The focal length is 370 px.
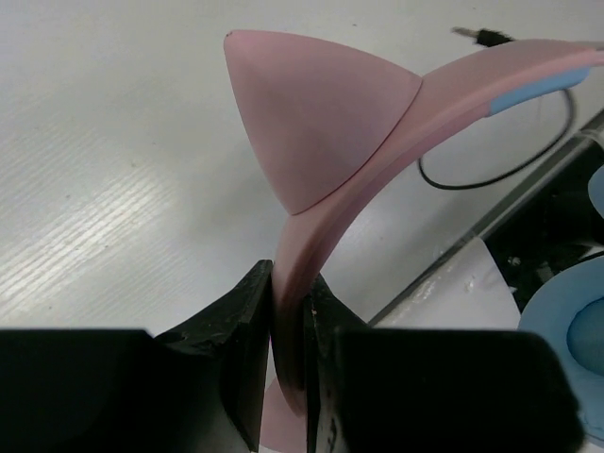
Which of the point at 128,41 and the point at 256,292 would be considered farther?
the point at 128,41

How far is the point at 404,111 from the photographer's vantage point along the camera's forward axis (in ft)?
0.310

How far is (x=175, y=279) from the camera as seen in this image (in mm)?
320

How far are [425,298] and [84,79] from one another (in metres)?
0.372

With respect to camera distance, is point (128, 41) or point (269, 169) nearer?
point (269, 169)

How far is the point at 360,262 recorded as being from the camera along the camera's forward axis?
1.219 feet

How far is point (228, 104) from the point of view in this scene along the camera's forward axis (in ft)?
1.050

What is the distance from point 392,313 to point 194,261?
0.206 m

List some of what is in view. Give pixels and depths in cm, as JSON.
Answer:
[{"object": "headphones", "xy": [321, 122], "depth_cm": 9.6}, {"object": "pink headband", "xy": [444, 85], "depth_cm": 9.3}]

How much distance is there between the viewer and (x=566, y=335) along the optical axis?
0.171m

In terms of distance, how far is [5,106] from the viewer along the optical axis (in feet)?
0.892

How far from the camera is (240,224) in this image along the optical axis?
0.332 metres

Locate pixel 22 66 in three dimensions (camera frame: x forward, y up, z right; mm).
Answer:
(273, 121, -208)

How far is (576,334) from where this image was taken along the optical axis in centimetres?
17.0

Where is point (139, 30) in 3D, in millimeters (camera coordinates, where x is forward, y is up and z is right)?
(294, 159, -130)

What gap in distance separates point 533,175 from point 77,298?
48.7 centimetres

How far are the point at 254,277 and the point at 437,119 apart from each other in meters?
0.075

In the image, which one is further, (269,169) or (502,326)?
(502,326)
